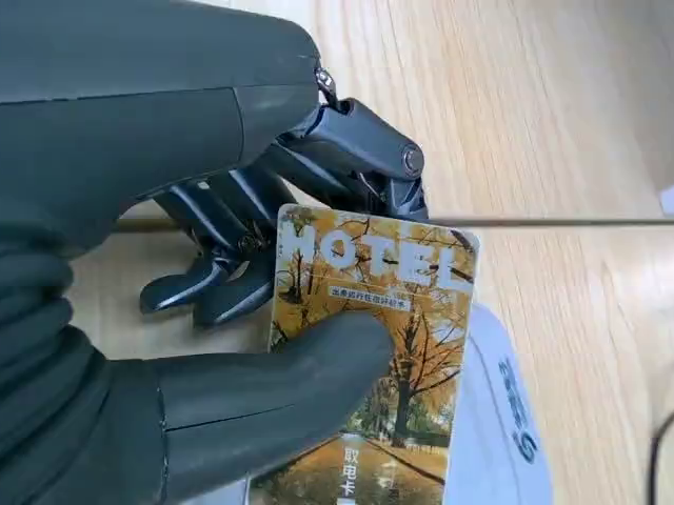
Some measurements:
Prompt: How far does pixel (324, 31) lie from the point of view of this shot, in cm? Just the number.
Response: 20.2

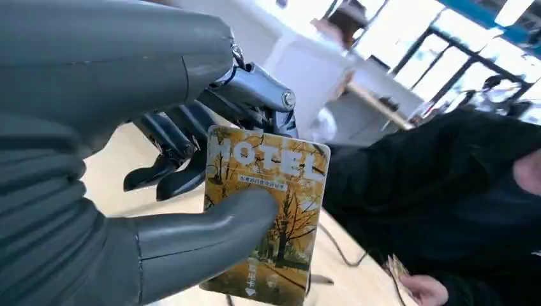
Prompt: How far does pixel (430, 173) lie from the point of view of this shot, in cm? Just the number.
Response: 60.6

